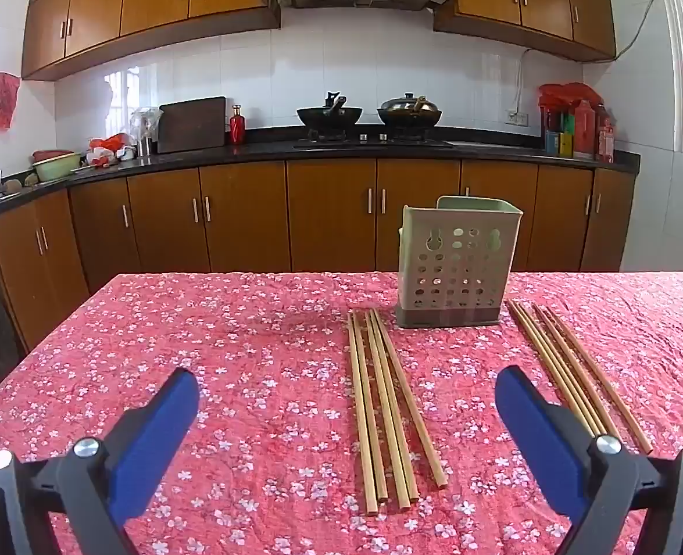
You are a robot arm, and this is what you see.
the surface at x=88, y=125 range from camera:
175 cm.
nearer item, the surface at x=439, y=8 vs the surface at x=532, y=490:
The surface at x=532, y=490.
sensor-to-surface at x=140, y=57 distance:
163 cm.
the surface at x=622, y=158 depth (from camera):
153 cm.
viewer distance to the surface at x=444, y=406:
29 cm.
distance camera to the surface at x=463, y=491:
21 cm.
